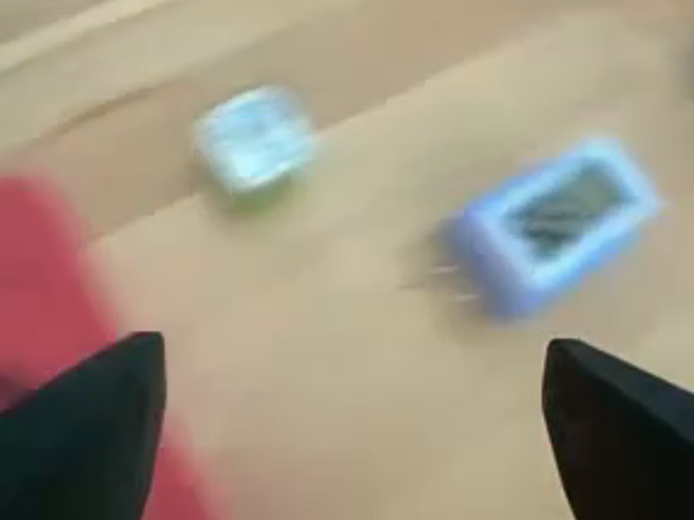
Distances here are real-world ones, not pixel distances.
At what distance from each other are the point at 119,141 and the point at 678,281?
24.2 centimetres

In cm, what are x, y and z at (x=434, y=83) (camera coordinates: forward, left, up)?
(34.5, -3.7, 7.8)

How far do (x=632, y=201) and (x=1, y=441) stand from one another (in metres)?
0.27

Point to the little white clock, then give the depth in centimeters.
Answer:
[557, 223], 29.7 centimeters

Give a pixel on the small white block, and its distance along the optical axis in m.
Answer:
(257, 146), 0.282 m

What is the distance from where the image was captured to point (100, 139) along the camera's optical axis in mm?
310

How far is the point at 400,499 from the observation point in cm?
30.1

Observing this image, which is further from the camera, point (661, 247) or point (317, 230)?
point (661, 247)

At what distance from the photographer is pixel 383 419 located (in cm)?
30.7

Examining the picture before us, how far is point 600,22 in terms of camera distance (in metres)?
0.37

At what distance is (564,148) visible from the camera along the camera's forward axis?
350 millimetres

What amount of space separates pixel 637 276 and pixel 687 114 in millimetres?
83

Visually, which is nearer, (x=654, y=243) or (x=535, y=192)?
(x=535, y=192)

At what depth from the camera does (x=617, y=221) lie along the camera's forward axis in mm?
300

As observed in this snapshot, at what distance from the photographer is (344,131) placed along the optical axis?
1.088 feet

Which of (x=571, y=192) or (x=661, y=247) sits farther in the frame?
(x=661, y=247)

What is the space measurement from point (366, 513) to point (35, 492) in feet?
0.81

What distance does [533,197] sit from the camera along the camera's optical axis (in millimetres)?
297

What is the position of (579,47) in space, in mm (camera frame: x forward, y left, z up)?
(364, -105, 98)
